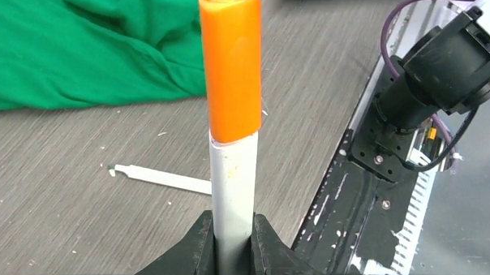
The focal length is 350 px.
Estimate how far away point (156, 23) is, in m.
0.358
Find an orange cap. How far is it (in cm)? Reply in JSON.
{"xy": [229, 4], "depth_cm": 6.2}
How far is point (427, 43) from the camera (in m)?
0.342
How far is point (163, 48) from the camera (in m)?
0.384
